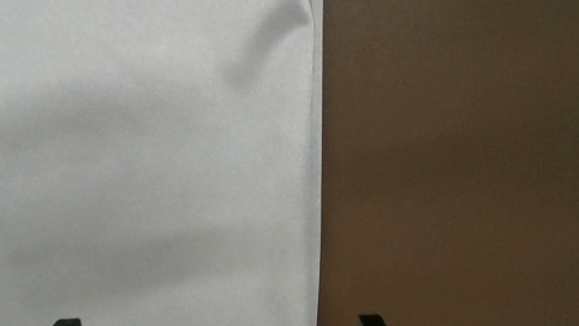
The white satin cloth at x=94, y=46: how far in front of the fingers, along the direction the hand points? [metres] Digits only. 0.115
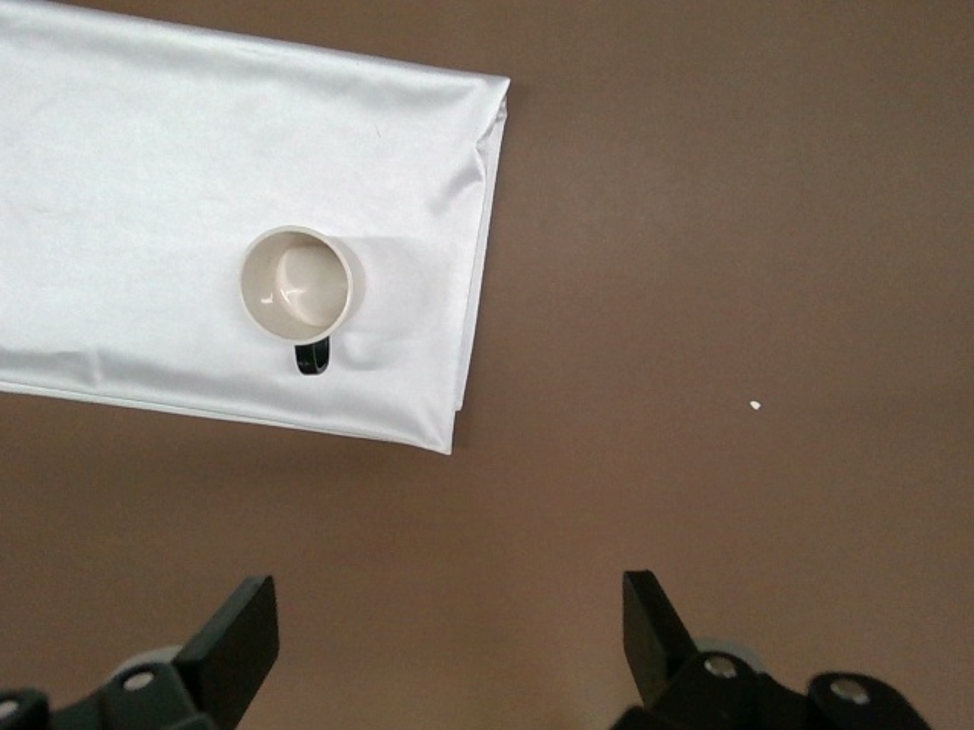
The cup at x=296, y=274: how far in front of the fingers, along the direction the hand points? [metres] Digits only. 0.405
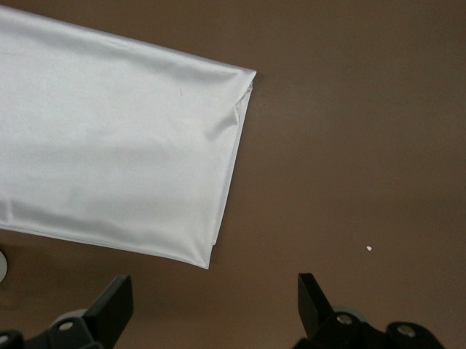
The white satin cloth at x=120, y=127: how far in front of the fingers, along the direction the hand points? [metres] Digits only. 0.319
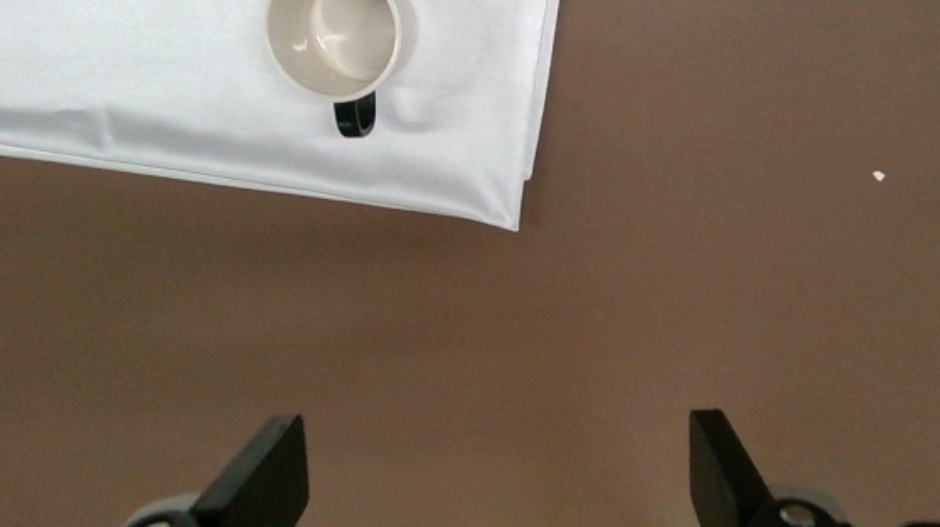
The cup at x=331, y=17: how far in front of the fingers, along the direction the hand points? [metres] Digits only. 0.371
